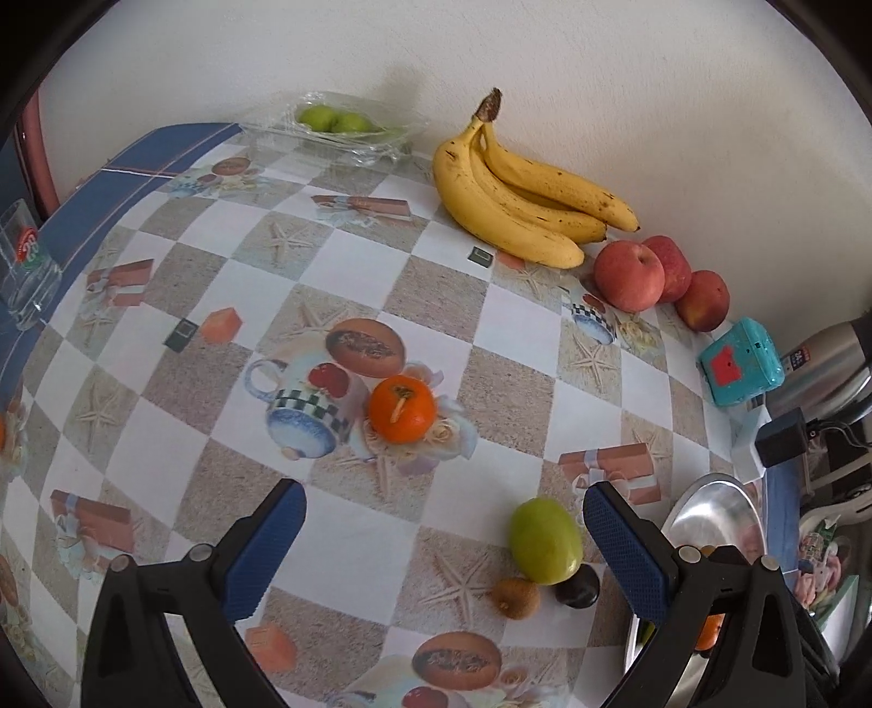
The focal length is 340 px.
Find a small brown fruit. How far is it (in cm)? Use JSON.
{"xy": [516, 596], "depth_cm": 14.7}
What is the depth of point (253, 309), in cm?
20.0
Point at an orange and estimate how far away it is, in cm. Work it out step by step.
Position in the image: (401, 402)
Endpoints: (368, 409), (436, 409)
Span in pixels = 436 − 368 = 68 px
Physical span ≈ 3.6 cm
Depth = focal length × physical span ÷ span in pixels = 340 × 3.6 ÷ 68 = 18.0 cm
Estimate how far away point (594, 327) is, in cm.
27.1
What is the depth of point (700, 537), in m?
0.210
